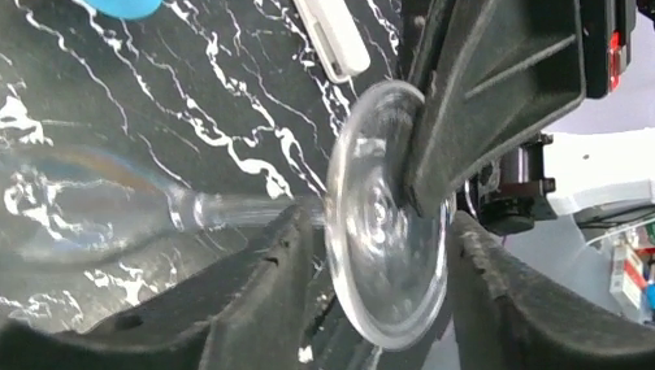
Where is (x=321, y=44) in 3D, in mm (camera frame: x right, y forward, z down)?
(-5, 545, -137)

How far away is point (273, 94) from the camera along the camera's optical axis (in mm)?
507

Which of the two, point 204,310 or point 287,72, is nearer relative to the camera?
point 204,310

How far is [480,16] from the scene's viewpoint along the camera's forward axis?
15.1 cm

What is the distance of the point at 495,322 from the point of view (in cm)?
8.0

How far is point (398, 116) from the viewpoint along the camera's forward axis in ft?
0.503

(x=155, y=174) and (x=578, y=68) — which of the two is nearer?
(x=578, y=68)

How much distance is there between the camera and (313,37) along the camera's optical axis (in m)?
0.545

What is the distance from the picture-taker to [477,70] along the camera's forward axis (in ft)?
0.531

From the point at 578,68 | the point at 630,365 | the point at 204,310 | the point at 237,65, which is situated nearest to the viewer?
the point at 630,365

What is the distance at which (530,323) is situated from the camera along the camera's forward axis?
71 millimetres

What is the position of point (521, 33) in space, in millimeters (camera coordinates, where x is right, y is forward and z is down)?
(63, 174, -49)

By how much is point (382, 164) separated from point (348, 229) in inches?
0.79

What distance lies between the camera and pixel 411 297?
175 mm

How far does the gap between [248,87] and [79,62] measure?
137 millimetres

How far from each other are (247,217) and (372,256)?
11.38 inches

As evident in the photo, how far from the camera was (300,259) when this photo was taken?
0.122 m

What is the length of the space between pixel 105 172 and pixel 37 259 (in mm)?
70

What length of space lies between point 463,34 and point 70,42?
1.094 ft

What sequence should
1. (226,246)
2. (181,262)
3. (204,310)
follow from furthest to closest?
(226,246) → (181,262) → (204,310)

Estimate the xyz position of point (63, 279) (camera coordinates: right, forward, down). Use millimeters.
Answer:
(-162, 367, 58)

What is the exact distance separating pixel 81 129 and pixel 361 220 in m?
0.299

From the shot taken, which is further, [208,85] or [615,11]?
[208,85]
